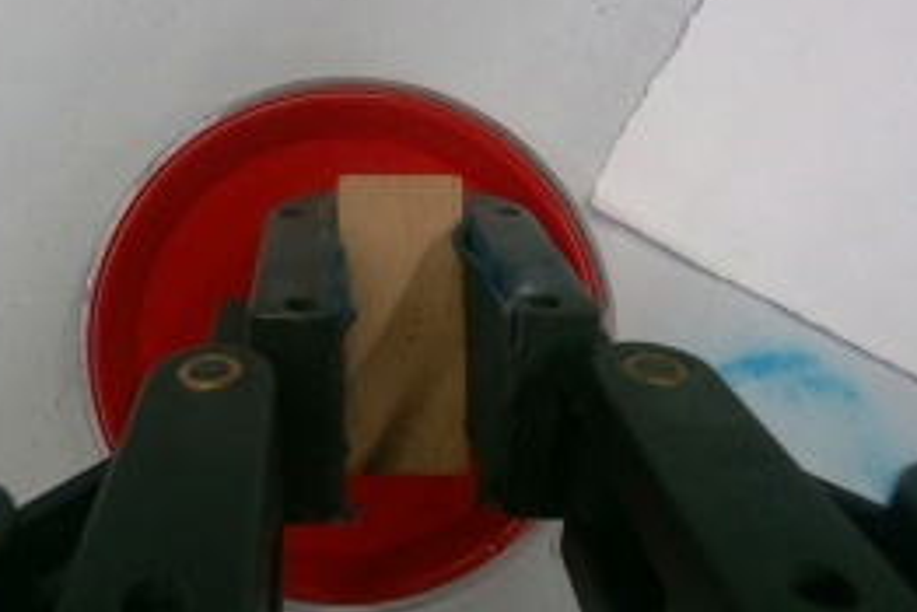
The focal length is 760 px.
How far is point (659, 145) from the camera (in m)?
0.123
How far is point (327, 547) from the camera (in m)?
0.111
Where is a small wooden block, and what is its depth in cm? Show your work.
Location: (397, 211)
Endpoints: (398, 175), (406, 472)
Size in the image = √((406 - 398)² + (472 - 175)²) = 297 px
True size ≈ 3.9 cm
Depth = focal length × true size / size in the image = 760 × 3.9 / 297 = 10.0 cm
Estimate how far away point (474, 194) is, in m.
0.112
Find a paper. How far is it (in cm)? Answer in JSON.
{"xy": [855, 155], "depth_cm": 12.1}
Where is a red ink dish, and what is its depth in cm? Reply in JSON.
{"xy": [267, 155], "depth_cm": 11.5}
